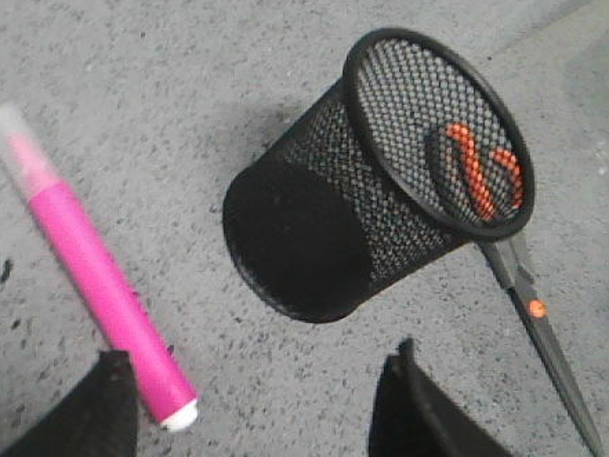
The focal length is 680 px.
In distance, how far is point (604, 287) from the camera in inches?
17.80

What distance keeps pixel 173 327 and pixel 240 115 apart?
0.121m

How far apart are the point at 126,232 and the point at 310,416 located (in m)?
0.105

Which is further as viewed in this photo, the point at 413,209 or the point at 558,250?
the point at 558,250

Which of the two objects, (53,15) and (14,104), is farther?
(53,15)

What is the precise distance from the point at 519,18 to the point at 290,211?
0.383 meters

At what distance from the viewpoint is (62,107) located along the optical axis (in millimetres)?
275

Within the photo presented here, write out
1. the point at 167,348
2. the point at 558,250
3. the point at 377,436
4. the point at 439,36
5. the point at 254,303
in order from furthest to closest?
the point at 439,36 > the point at 558,250 > the point at 254,303 > the point at 167,348 > the point at 377,436

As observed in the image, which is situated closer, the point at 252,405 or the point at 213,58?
the point at 252,405

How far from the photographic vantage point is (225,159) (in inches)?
12.38

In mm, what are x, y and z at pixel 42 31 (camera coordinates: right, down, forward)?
(-113, -85, 286)

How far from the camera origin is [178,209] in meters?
0.286

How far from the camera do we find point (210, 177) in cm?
30.4

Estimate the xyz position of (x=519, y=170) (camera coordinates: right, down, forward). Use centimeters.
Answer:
(8.4, -2.3, 27.4)

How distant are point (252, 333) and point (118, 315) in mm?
65

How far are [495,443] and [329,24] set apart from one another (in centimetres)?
35.8

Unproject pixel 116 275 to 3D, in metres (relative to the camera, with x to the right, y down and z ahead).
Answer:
(-0.067, 0.017, 0.239)

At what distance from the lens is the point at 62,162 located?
0.863ft

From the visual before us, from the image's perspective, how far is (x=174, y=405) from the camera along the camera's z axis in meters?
0.230

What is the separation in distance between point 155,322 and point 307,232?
0.221 ft

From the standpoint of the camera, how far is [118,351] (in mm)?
108

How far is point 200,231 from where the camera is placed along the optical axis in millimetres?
287

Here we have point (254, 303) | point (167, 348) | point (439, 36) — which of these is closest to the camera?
point (167, 348)
